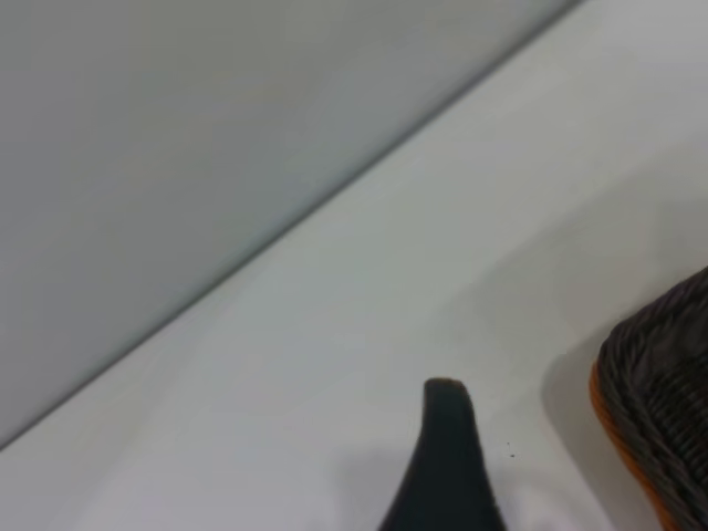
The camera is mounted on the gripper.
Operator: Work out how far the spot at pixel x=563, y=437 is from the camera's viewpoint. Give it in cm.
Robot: 48 cm
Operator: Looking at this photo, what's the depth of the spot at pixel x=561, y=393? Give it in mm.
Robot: 491 mm
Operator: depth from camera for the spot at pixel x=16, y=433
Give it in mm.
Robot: 542 mm
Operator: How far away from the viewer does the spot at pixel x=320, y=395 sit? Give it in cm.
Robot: 51 cm
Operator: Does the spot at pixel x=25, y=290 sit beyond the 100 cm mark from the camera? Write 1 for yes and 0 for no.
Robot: 0
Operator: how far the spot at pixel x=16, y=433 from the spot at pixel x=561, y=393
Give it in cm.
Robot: 42 cm
